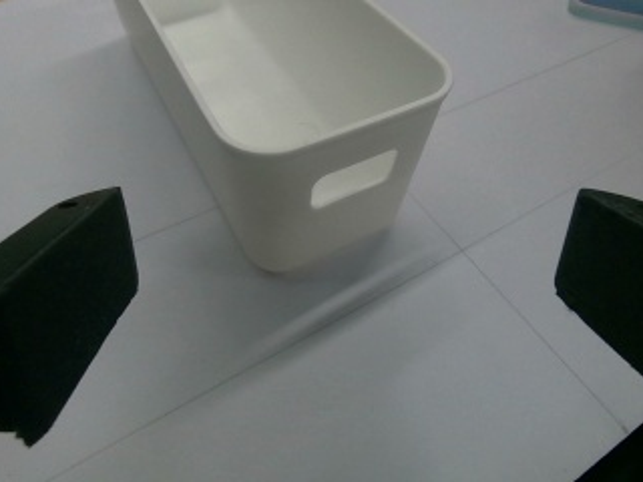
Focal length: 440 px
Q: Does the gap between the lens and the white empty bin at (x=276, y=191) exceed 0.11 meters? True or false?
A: true
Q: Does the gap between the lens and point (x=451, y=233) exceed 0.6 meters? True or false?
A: false
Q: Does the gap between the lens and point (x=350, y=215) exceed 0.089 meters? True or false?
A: true
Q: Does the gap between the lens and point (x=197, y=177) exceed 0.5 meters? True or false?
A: false
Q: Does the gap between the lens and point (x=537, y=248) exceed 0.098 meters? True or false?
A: true
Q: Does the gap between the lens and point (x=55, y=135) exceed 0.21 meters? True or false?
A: true
